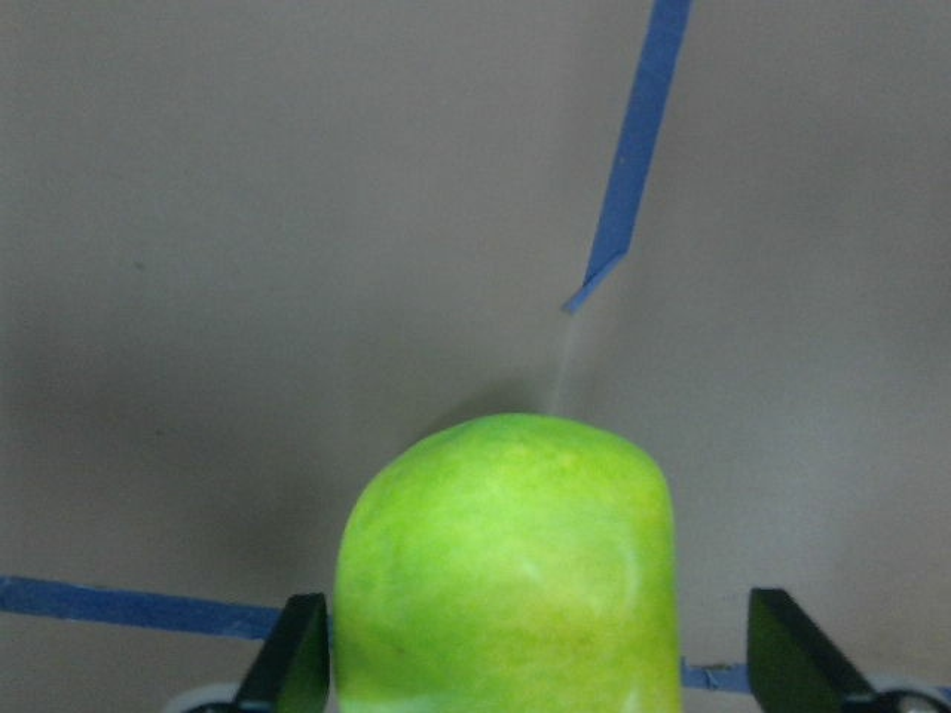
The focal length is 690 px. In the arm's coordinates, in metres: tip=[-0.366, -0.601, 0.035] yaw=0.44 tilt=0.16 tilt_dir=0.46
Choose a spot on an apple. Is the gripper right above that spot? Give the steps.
Apple: at (502, 585)
Spot straight below the gripper: (532, 606)
Gap right in the image ~ -0.009 m
Gap up in the image ~ 0.013 m
Image right, in the arm's axes = (cos(yaw), sin(yaw)) = (cos(0.44), sin(0.44)) = (0.905, 0.426)
Image up, in the arm's axes = (-sin(yaw), cos(yaw)) = (-0.426, 0.905)
Move = gap right * image right + gap up * image up = -0.009 * (0.905, 0.426) + 0.013 * (-0.426, 0.905) = (-0.014, 0.008) m
New position = tip + move = (-0.366, -0.601) + (-0.014, 0.008) = (-0.380, -0.593) m
Distance to move = sqrt((-0.014)**2 + 0.008**2) = 0.016 m
Lined up (within 0.02 m)? 0.016 < 0.02, so yes
